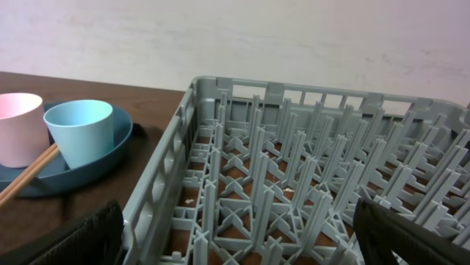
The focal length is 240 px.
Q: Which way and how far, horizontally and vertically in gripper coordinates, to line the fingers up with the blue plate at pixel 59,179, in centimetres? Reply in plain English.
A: Go 19.6 cm left and 8.8 cm down.
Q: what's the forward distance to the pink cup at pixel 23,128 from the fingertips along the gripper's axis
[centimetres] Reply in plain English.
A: The pink cup at pixel 23,128: 19.1 cm.
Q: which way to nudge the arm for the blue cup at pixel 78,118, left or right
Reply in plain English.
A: Left, as far as I can tell.
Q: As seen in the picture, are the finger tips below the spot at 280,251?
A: No.
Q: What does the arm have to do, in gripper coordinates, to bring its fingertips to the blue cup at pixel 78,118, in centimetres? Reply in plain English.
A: It's 21.1 cm left, 4.7 cm down and 22.7 cm forward.
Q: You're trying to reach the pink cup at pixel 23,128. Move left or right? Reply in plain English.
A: Confirmed: left.
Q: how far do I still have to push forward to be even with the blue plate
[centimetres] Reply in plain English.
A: Looks like 14.6 cm.
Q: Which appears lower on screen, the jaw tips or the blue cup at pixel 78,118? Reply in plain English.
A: In the image, the jaw tips appear lower than the blue cup at pixel 78,118.
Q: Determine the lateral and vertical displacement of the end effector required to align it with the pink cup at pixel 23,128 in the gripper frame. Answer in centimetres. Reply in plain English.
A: The sideways and vertical offset from the gripper's axis to the pink cup at pixel 23,128 is 25.8 cm left and 4.6 cm down.
